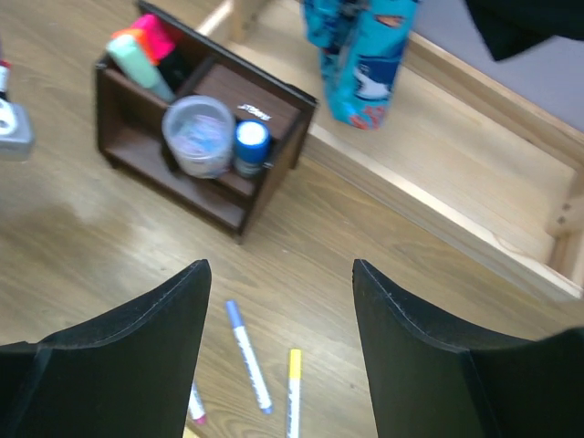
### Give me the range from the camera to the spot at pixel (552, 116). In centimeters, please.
50.2 cm.

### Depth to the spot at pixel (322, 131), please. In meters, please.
0.430 m.

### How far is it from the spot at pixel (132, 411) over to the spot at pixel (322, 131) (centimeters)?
38.8 cm.

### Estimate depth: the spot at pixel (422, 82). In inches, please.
21.2 in.

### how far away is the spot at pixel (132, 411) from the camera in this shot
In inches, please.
3.1 in.

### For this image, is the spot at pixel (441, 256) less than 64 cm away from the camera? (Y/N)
Y.

